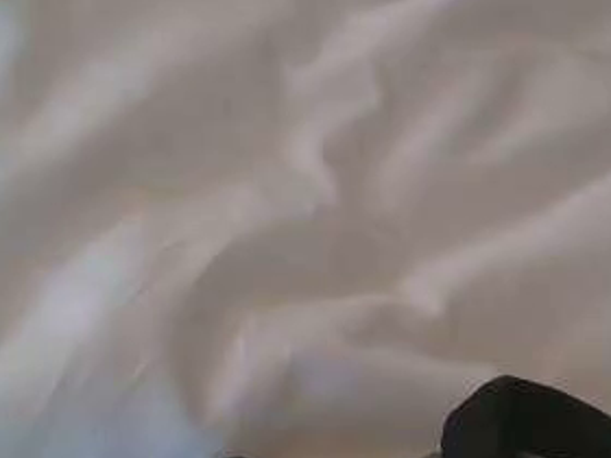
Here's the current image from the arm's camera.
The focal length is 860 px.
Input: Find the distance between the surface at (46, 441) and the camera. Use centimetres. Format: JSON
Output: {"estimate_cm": 19.1}
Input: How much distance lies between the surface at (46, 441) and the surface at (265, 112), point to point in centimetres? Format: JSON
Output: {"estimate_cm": 16.4}
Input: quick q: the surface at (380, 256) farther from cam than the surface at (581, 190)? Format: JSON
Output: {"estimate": false}
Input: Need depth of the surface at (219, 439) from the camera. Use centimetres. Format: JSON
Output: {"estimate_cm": 21.3}
